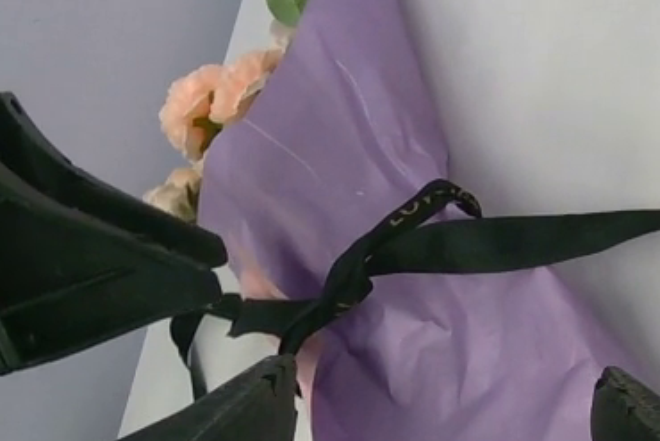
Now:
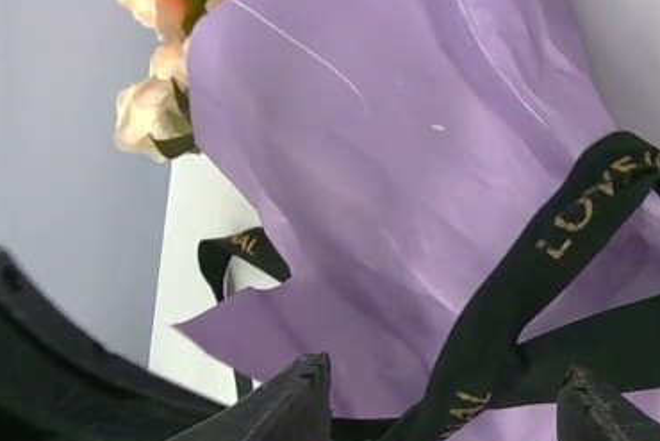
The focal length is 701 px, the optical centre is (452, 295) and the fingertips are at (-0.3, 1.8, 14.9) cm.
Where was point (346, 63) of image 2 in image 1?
[309, 157]
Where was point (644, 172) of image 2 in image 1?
[449, 195]
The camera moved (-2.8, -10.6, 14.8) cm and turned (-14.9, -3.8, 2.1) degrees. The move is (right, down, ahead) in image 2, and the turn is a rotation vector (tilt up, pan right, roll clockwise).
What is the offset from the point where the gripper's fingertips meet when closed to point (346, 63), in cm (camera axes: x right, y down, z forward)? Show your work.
In image 1: (309, 157)
Lens distortion: small
Corrected for the turn = (309, 157) rotated by (14.9, 3.8, -2.1) degrees = (338, -39)
Parallax in y = -39 − 63 = -102 px
Pixels from centre = -39 − 295 = -334 px
Depth = (focal length × move down − pixels from centre × move ahead) / parallax = (701 × (-10.6) − (-334) × 14.8) / (-102) = (-7430.6 − (-4943.2)) / (-102) = -2487.4 / (-102) = 24.4 cm
Right of the camera = (x − centre x) × depth / focal length = (346 − 452) × 24.4 / 701 = -3.7 cm
Down from the camera = (y − centre y) × depth / focal length = (63 − 295) × 24.4 / 701 = -8.1 cm
Offset = (right, down, depth) − fingertips = (-3.7, -8.1, 24.4) − (-0.3, 1.8, 14.9) = (-3.4, -9.9, 9.5) cm
Between the fingers? no
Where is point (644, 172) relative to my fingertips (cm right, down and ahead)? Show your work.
In image 1: (449, 195)
Lens distortion: small
Corrected for the turn = (449, 195) rotated by (14.9, 3.8, -2.1) degrees = (490, -4)
Parallax in y = -4 − 172 = -176 px
Pixels from centre = -4 − 295 = -299 px
Depth = (focal length × move down − pixels from centre × move ahead) / parallax = (701 × (-10.6) − (-299) × 14.8) / (-176) = (-7430.6 − (-4425.2)) / (-176) = -3005.4 / (-176) = 17.1 cm
Right of the camera = (x − centre x) × depth / focal length = (644 − 452) × 17.1 / 701 = 4.7 cm
Down from the camera = (y − centre y) × depth / focal length = (172 − 295) × 17.1 / 701 = -3.0 cm
Offset = (right, down, depth) − fingertips = (4.7, -3.0, 17.1) − (-0.3, 1.8, 14.9) = (5.0, -4.8, 2.2) cm
Between the fingers? no
